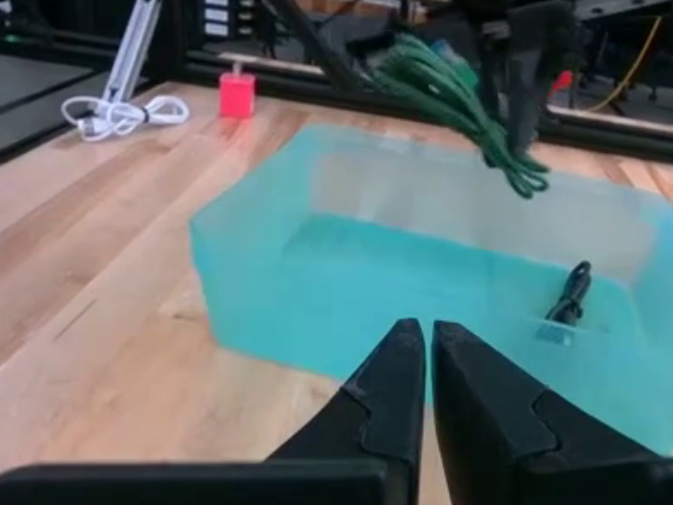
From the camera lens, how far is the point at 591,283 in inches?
14.78

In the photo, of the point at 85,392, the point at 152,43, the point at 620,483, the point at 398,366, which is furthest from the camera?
the point at 152,43

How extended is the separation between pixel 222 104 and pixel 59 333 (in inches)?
14.24

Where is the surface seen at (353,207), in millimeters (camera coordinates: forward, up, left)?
(435, 34, -14)

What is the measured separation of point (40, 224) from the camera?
0.381 m

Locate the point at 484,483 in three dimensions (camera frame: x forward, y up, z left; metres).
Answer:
(0.072, -0.030, -0.020)

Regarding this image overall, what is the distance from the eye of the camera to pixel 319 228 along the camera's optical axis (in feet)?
1.356

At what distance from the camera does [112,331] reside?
0.296m

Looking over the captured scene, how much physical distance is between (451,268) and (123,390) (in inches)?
8.60

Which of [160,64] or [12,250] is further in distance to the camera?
[160,64]

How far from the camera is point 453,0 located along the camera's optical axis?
303mm

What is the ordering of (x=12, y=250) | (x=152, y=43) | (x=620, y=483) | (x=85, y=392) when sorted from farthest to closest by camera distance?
(x=152, y=43) > (x=12, y=250) > (x=85, y=392) > (x=620, y=483)

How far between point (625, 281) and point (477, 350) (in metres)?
0.337

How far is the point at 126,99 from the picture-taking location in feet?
2.005

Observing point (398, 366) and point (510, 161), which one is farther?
point (510, 161)

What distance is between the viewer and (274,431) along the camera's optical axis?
0.812 feet

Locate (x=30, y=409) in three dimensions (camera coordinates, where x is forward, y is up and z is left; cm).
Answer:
(24.9, -6.7, 13.0)

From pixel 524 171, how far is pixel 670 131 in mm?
498

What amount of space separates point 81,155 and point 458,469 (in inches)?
18.46

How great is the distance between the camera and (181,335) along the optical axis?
11.71 inches

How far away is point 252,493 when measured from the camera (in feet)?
0.113

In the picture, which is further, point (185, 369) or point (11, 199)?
point (11, 199)

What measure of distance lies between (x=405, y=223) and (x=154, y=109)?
0.956 ft
